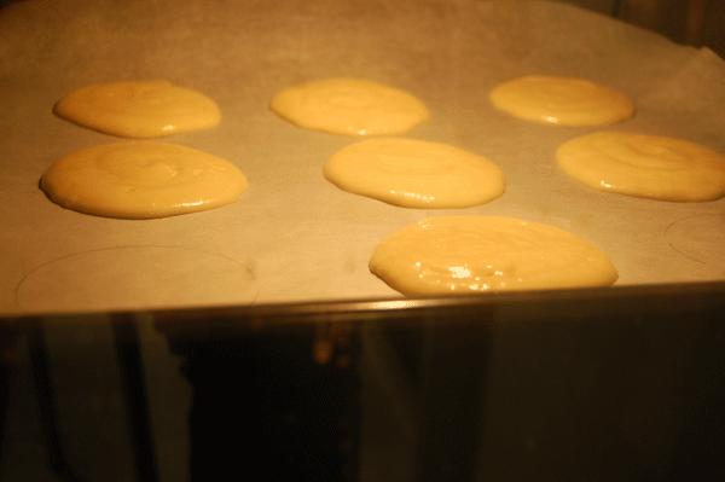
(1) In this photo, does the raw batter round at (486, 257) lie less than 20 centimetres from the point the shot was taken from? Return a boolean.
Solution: false
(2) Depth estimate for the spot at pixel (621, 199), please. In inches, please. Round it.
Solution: The camera is 18 inches from the spot at pixel (621, 199).
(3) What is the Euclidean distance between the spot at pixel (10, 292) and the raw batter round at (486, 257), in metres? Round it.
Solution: About 0.16 metres apart.
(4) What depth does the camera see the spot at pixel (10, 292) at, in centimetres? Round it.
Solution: 38 centimetres.
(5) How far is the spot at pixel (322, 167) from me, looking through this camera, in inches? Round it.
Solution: Its depth is about 19 inches.
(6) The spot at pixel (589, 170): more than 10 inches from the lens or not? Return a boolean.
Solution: true
